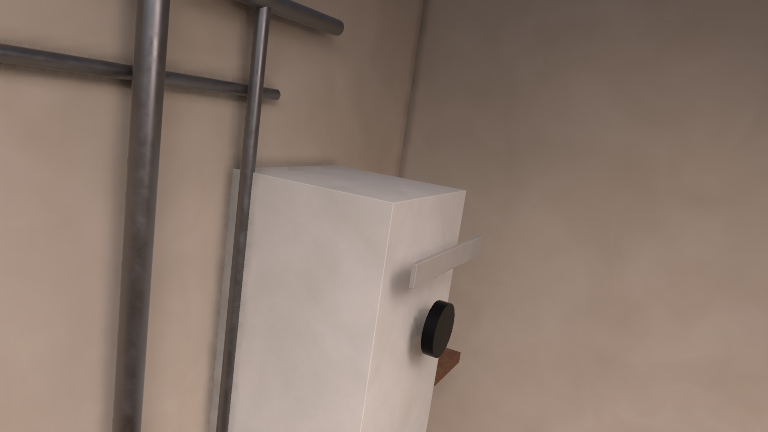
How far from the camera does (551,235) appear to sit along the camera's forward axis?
250.4 centimetres

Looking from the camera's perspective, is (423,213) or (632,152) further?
(632,152)

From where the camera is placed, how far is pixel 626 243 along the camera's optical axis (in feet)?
7.76

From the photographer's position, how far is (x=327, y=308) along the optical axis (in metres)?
1.62

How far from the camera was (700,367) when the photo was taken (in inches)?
89.95

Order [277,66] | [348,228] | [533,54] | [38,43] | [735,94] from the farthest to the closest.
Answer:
[533,54] → [735,94] → [277,66] → [348,228] → [38,43]

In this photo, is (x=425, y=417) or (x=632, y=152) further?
(x=632, y=152)

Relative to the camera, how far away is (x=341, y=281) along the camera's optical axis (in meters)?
1.59

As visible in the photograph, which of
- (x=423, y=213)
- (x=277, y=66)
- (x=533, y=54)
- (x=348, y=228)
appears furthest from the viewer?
(x=533, y=54)

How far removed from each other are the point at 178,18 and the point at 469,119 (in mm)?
1503

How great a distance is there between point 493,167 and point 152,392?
169.1 cm

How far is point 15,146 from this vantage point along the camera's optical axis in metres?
1.15

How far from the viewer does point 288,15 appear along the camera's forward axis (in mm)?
1703

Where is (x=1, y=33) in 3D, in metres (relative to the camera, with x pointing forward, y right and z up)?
(1.084, -0.738, 0.352)

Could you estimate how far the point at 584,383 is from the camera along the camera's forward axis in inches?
98.46

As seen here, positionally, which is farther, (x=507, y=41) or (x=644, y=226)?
(x=507, y=41)

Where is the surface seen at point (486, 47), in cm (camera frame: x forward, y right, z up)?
(255.5, 46.6, 76.7)

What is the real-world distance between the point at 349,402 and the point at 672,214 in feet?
5.02

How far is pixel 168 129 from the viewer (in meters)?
1.49

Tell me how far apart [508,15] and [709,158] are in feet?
3.37

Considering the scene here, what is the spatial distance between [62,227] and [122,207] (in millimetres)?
159

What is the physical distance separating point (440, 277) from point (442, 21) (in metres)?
1.31

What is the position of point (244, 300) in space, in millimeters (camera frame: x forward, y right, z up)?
(1765, -438, -265)
